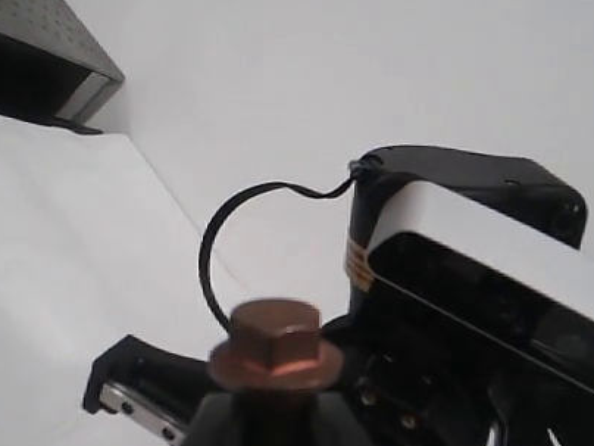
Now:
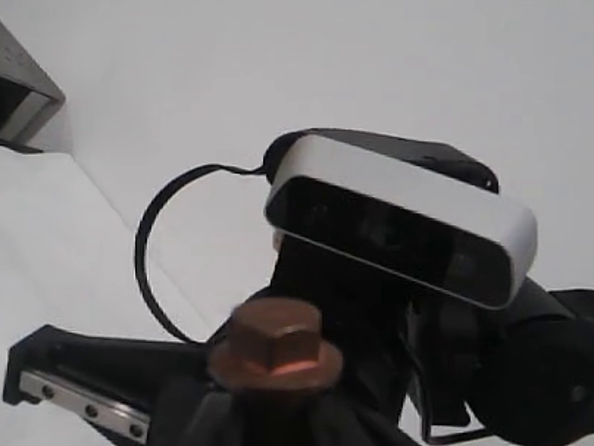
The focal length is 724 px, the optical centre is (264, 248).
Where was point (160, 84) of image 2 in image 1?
[220, 68]
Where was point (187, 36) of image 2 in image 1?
[249, 19]
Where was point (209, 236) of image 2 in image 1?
[263, 223]
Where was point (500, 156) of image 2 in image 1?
[568, 155]
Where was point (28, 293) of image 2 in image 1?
[87, 281]
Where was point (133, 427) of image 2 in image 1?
out of view
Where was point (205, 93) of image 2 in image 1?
[264, 79]
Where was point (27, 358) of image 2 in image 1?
moved
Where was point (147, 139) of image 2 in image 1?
[205, 123]
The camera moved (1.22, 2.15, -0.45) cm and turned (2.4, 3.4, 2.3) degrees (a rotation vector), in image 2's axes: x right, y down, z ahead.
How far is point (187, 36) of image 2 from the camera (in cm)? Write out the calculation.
In image 1: (249, 19)
Lens distortion: small
With the camera's turn undone = (249, 19) rotated by (-2.4, -3.4, -2.3) degrees = (198, 53)
Parallax in y = 53 - 36 = 17 px
Pixels from centre = 53 - 248 = -195 px
Depth = (focal length · move down - pixels from centre · move ahead) / parallax = (724 · 2.15 - (-195) · (-0.45)) / 17 = (1556.6 - 87.75) / 17 = 1468.85 / 17 = 86.4 cm
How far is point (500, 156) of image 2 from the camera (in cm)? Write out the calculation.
In image 1: (568, 155)
Lens distortion: small
With the camera's turn undone = (568, 155) rotated by (-2.4, -3.4, -2.3) degrees = (514, 176)
Parallax in y = 176 - 156 = 20 px
Pixels from centre = 176 - 248 = -72 px
Depth = (focal length · move down - pixels from centre · move ahead) / parallax = (724 · 2.15 - (-72) · (-0.45)) / 20 = (1556.6 - 32.4) / 20 = 1524.2 / 20 = 76.2 cm
